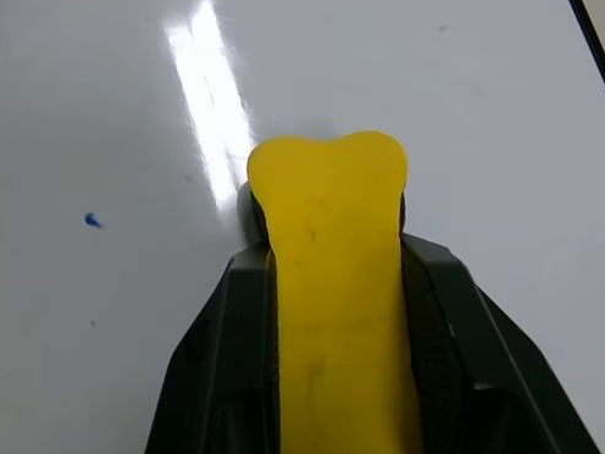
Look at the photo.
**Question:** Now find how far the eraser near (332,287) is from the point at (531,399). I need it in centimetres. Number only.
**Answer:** 3.7

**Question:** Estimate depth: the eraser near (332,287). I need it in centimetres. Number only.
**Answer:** 8.9

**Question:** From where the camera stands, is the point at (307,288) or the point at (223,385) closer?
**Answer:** point at (223,385)

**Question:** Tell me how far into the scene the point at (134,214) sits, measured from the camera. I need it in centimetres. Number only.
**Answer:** 11.1

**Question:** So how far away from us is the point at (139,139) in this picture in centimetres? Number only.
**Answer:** 11.4

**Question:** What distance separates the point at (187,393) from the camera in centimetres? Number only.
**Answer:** 6.2

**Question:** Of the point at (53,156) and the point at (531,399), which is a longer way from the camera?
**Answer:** point at (53,156)

